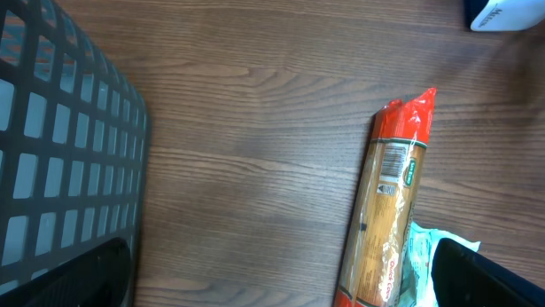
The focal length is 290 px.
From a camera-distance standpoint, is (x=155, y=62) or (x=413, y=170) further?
(x=155, y=62)

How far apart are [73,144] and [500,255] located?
47.0cm

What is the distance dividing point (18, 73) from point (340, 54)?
0.34 metres

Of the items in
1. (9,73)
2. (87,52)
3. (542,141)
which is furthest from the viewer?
(542,141)

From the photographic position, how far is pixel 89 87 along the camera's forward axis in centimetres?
22.3

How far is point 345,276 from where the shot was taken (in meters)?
0.33

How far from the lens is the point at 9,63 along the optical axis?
151 millimetres

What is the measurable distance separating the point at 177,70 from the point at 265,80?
120mm

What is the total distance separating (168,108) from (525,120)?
1.558 ft

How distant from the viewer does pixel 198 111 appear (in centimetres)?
38.4

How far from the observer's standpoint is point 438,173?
0.37 meters

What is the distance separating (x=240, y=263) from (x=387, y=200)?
0.19 m

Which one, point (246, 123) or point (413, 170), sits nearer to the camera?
point (413, 170)

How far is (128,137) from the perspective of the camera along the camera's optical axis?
0.971ft

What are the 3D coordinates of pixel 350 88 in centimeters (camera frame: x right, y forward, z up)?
(10.4, 38.3, 8.7)

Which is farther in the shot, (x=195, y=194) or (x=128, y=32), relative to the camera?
(x=128, y=32)

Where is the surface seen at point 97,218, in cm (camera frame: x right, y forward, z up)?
(-14.9, 24.4, -5.5)

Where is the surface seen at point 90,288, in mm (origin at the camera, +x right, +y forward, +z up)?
(-47, 75, -35)

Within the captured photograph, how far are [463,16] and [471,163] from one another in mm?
207

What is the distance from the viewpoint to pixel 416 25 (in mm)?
394

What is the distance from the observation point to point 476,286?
0.07 meters

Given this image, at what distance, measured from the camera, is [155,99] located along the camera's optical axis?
387 mm

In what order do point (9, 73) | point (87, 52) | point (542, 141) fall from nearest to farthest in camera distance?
point (9, 73) → point (87, 52) → point (542, 141)
